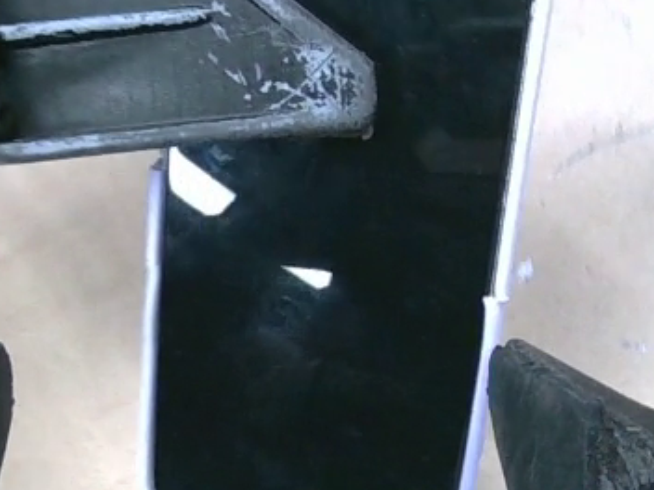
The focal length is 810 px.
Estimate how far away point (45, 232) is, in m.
0.328
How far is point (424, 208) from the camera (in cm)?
15.9
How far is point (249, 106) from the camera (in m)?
0.155
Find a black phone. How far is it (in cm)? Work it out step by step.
Position in the image: (327, 238)
Edge pixels: (153, 192), (516, 224)
Size in the image = √((516 - 153)² + (224 - 192)²) = 364 px
Real size ≈ 7.4 cm
Depth = focal length × real size / size in the image = 810 × 7.4 / 364 = 16.5 cm
